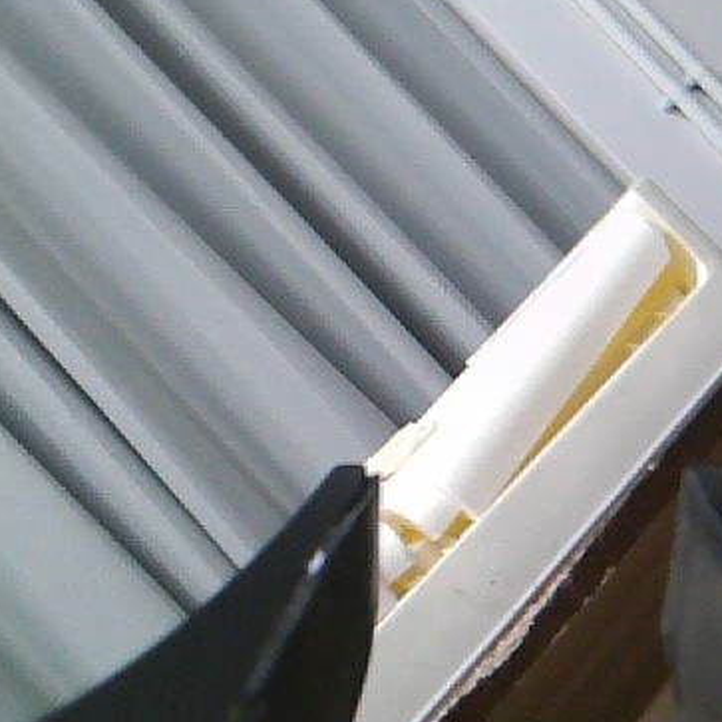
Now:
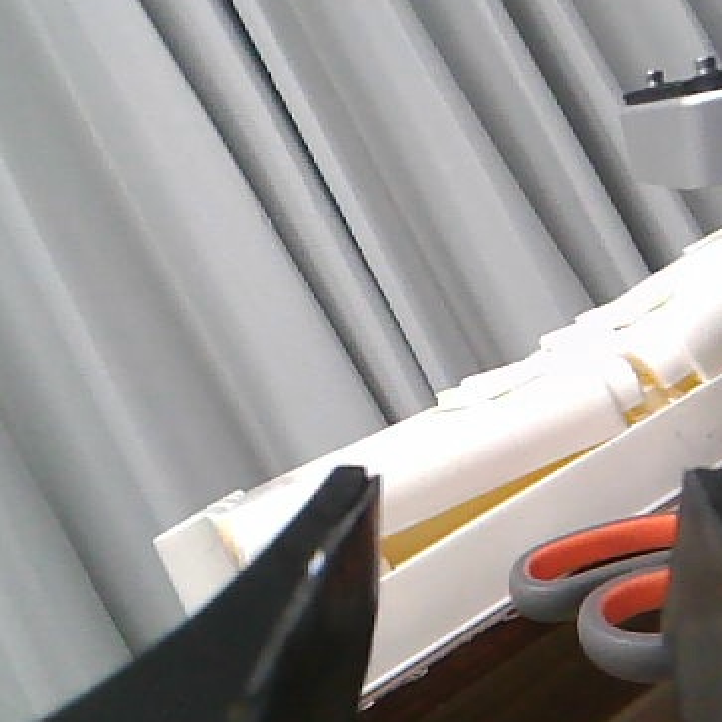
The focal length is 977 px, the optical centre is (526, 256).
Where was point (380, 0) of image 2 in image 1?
[100, 175]
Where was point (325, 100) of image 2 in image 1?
[58, 293]
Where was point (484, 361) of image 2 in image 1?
hidden
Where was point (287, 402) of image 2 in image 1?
[77, 644]
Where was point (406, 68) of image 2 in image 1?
[145, 239]
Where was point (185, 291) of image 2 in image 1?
out of view
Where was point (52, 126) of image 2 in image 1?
out of view
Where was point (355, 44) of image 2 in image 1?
[81, 226]
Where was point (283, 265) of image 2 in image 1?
[41, 488]
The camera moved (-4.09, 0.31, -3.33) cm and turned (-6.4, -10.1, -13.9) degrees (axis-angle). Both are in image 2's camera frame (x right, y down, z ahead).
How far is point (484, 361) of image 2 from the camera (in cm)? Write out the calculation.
In image 1: hidden, so can't triangulate
Depth by eye ≈ 91.9 cm
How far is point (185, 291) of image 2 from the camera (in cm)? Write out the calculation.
In image 1: out of view, so can't triangulate
Depth by eye ≈ 85.4 cm
